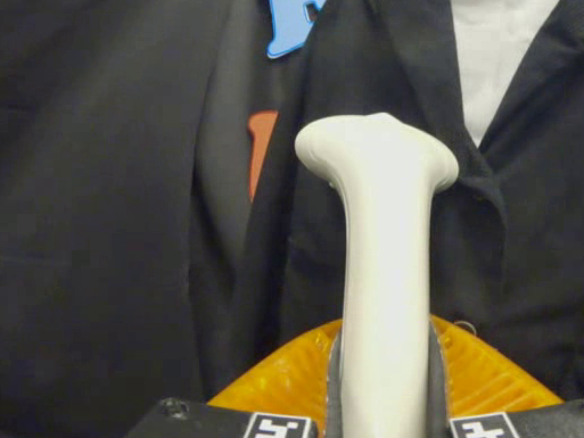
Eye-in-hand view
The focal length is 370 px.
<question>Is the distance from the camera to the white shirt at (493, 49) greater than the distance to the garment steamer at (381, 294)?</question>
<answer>Yes.</answer>
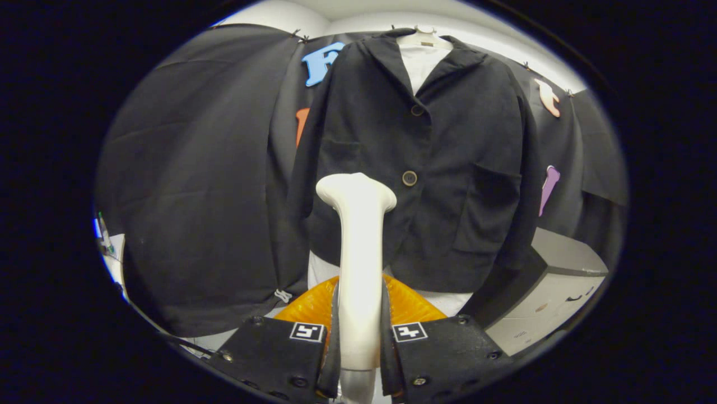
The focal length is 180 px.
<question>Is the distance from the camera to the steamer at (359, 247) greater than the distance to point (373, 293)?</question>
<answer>Yes.</answer>
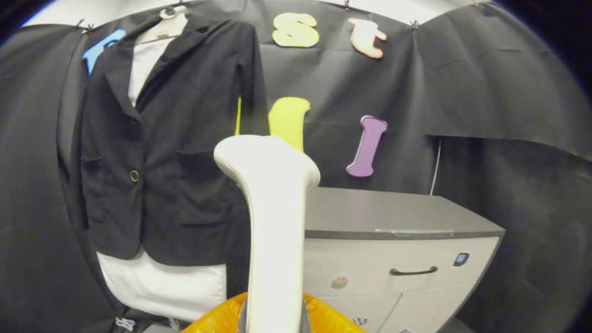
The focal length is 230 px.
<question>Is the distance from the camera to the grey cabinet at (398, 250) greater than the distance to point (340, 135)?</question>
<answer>No.</answer>
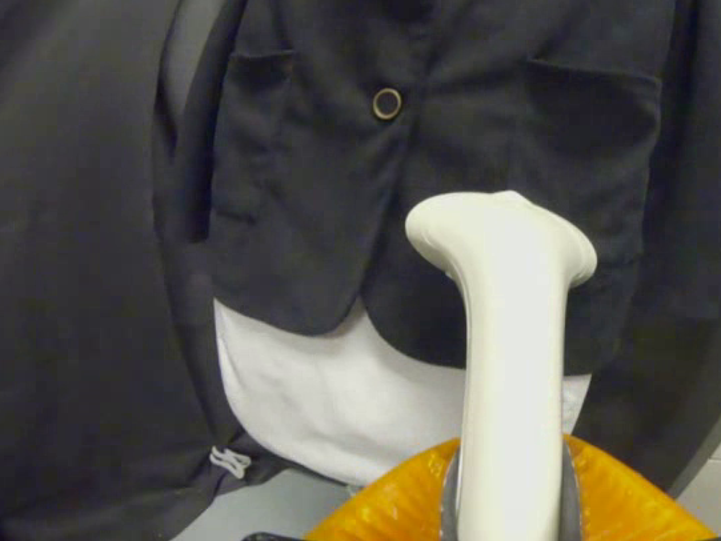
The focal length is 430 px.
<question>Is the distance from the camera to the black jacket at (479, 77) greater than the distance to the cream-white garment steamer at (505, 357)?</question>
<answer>Yes.</answer>
